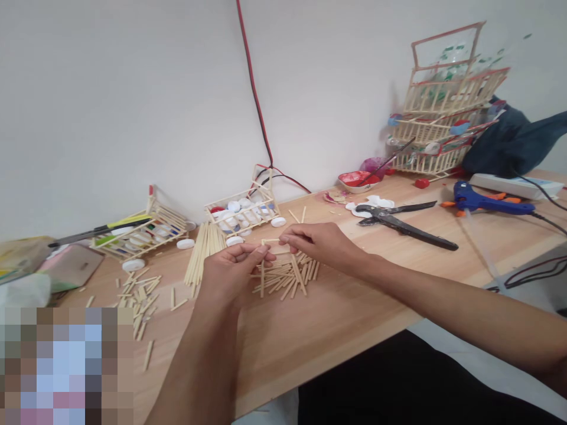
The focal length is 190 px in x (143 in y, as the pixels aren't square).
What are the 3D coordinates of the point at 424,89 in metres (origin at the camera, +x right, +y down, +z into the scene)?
(0.276, -0.319, 0.346)

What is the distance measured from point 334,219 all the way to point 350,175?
19.3cm

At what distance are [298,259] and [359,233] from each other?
139 mm

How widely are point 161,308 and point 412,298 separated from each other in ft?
1.185

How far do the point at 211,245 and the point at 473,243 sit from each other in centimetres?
48.3

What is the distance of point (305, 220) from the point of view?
417mm

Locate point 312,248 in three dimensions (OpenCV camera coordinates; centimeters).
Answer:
(4.0, 6.4, 25.1)

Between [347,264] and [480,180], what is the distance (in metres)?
0.445

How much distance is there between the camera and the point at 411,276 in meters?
0.211

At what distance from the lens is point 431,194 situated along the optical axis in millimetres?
423

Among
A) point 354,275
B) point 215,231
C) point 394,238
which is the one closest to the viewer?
point 354,275

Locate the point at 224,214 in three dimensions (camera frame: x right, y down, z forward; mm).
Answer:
(-119, 5, 392)

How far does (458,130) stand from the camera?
314mm

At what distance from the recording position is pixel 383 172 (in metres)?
0.499

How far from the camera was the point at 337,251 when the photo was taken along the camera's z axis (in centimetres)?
23.0

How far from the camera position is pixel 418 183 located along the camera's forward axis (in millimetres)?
436

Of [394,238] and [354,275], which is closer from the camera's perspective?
[354,275]

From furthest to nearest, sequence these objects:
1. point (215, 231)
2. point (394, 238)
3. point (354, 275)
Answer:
point (215, 231) > point (394, 238) > point (354, 275)

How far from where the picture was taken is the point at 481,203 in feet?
1.052

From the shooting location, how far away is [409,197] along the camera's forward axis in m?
0.424

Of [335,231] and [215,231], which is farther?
[215,231]

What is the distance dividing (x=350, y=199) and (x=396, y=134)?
9.17 inches
